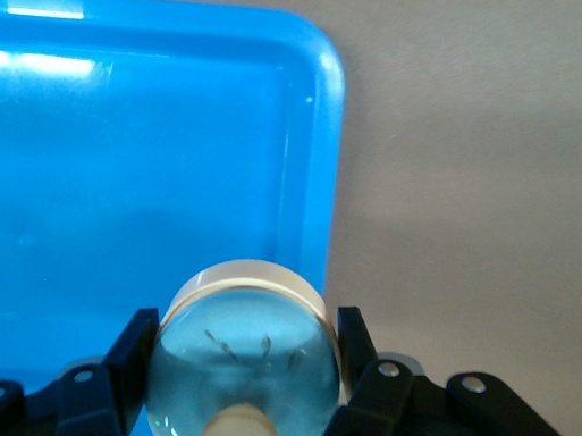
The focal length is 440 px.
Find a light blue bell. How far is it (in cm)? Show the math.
Location: (239, 367)
Endpoints: (155, 348), (338, 348)
Size in the image = 338 - 155 = 183 px
Real size ≈ 5.4 cm
Distance = focal length × real size / size in the image = 440 × 5.4 / 183 = 13.0 cm
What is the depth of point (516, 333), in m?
0.269
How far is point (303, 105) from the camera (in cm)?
22.0
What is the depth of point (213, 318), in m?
0.123
